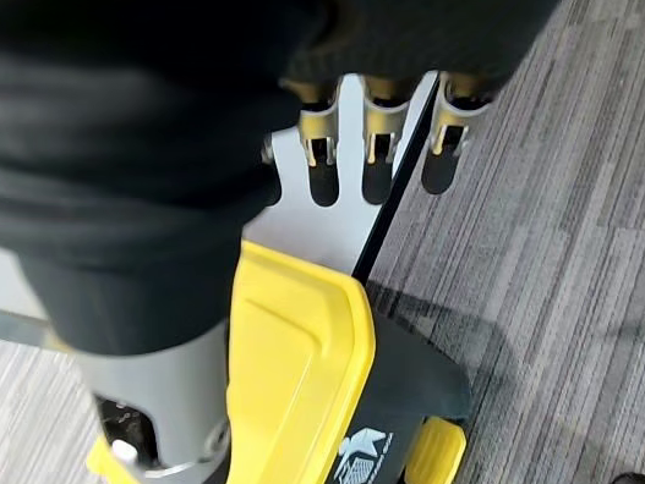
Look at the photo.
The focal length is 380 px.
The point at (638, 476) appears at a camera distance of 47.6cm.
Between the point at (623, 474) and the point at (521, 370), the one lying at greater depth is the point at (521, 370).
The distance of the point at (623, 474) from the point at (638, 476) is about 1.5cm.
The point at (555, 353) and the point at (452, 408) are 17.9cm apart.
